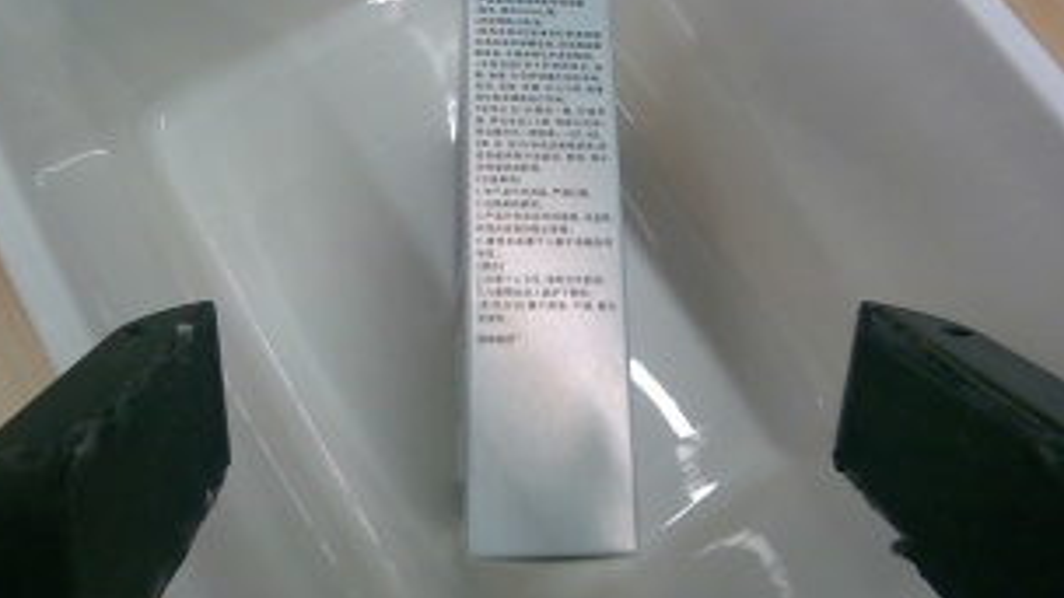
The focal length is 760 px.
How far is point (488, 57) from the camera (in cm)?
17.8
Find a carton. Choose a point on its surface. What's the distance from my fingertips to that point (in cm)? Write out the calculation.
Where the fingertips would meet: at (524, 341), depth ≈ 11.2 cm
Carton: at (540, 260), depth ≈ 16.7 cm
Ahead = object depth − fingertip depth = 16.7 − 11.2 = 5.5 cm
Right of the fingertips ≈ 0.8 cm
Down from the fingertips ≈ -1.4 cm
Total distance = √(ahead² + right² + down²) = √(5.5² + 0.8² + (-1.4)²) = 5.7 cm
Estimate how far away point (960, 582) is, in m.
0.079
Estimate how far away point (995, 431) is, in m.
0.073
